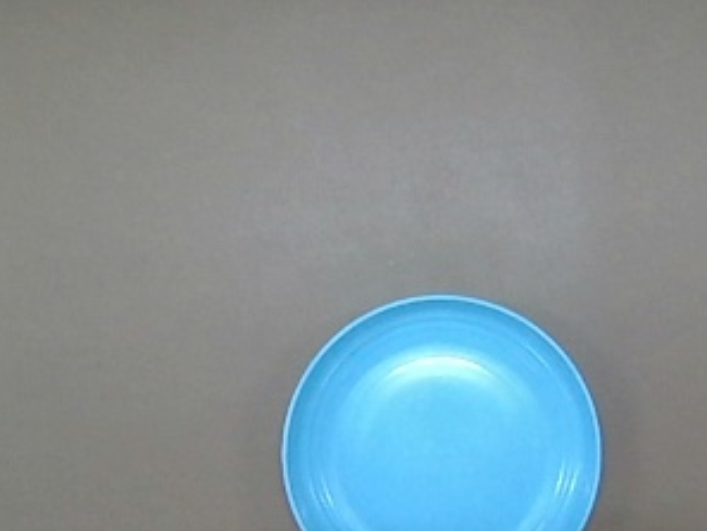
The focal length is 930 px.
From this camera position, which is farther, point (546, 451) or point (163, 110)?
point (163, 110)

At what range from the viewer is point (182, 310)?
606mm

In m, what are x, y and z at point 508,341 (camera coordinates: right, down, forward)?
(0.098, 0.048, 0.575)

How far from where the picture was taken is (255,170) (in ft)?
2.00

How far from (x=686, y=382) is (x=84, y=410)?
1.279 feet

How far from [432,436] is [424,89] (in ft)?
0.73

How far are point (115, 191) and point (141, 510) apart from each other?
0.21 meters

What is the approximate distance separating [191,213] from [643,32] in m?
0.31

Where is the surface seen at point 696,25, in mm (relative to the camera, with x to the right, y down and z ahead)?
(221, -154, 594)

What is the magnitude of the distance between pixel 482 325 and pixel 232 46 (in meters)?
0.24

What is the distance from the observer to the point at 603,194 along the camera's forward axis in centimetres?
59.0

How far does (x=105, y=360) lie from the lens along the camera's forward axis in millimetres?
607

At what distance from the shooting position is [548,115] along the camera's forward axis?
597mm

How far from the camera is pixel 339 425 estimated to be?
582 mm

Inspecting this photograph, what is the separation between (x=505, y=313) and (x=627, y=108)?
0.16 metres

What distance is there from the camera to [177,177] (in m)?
0.61

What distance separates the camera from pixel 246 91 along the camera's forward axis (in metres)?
0.61

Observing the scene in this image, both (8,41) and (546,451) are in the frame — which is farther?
(8,41)

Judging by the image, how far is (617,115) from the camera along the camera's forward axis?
59.3cm

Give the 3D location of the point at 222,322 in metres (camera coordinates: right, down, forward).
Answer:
(-0.084, 0.038, 0.603)

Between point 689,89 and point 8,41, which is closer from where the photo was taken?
point 689,89
